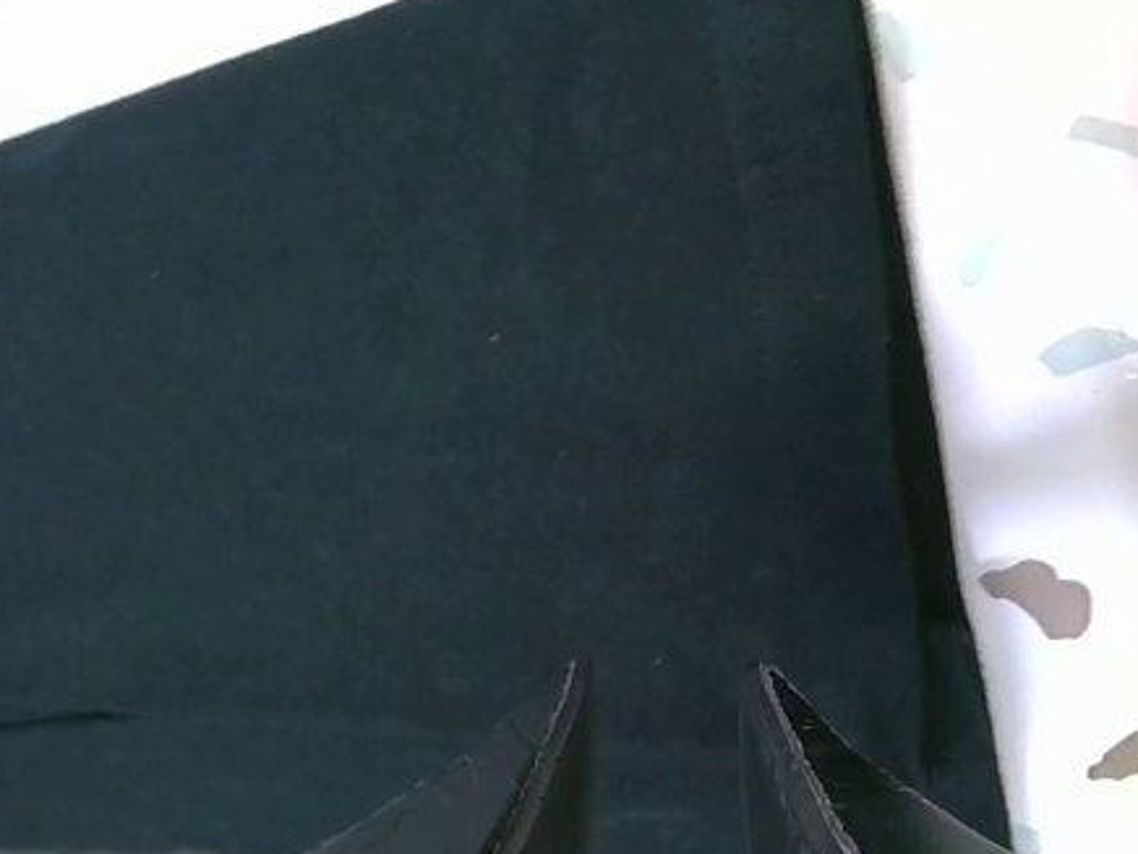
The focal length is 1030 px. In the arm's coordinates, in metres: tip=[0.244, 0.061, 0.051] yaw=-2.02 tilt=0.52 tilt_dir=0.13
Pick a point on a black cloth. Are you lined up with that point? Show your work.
Black cloth: pixel (418, 356)
Going straight down, the gripper lands at: (735, 564)
Gap right in the picture ≈ -0.059 m
Gap up in the picture ≈ 0.035 m
Picture right, in the arm's axes = (cos(yaw), sin(yaw)) = (cos(-2.02), sin(-2.02)) = (-0.434, -0.901)
Picture up, in the arm's axes = (-sin(yaw), cos(yaw)) = (0.901, -0.434)
Move = gap right · picture right + gap up · picture up = -0.059 · (-0.434, -0.901) + 0.035 · (0.901, -0.434) = (0.057, 0.038) m
Target = tip + move = (0.244, 0.061) + (0.057, 0.038) = (0.301, 0.099) m
Length of the move = √(0.057² + 0.038²) = 0.069 m
Lined up (within 0.02 m)? 0.069 ≥ 0.02, so no
